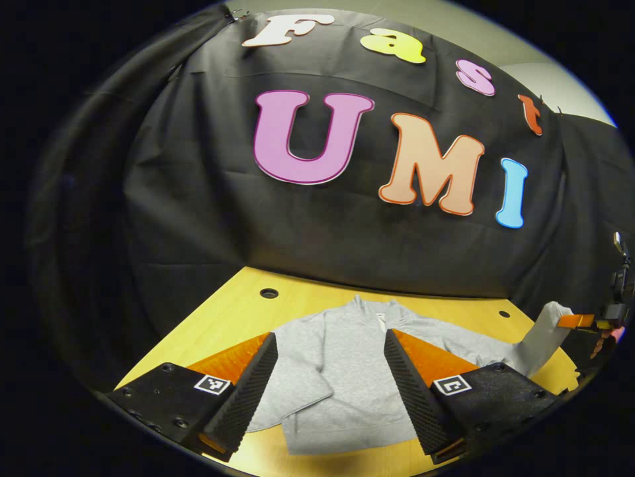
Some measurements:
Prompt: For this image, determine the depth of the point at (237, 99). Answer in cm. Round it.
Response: about 46 centimeters

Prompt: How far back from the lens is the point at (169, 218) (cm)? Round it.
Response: about 53 centimeters

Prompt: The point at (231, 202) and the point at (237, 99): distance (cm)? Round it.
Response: about 36 centimeters

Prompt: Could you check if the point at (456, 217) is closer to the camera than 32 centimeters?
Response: nope

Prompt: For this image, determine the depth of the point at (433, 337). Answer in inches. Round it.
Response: about 15 inches

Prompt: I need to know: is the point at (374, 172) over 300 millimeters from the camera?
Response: yep

